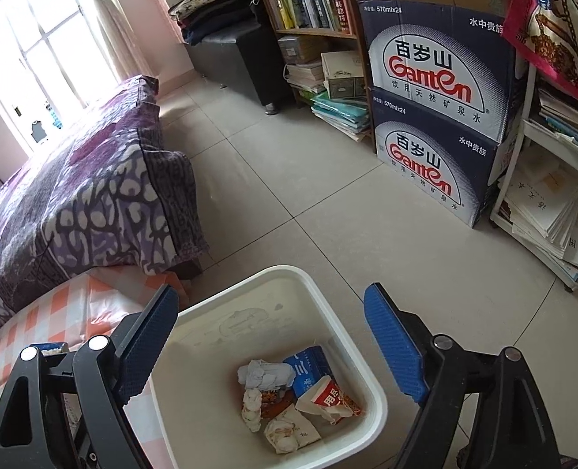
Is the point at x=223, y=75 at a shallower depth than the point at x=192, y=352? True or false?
false

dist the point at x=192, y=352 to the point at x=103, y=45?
Best guess: 240 centimeters.

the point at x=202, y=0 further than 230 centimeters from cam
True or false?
false

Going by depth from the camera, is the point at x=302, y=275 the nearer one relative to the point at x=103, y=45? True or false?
true

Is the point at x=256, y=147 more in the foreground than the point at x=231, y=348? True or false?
false

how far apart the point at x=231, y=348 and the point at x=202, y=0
Estimated: 168 centimeters.

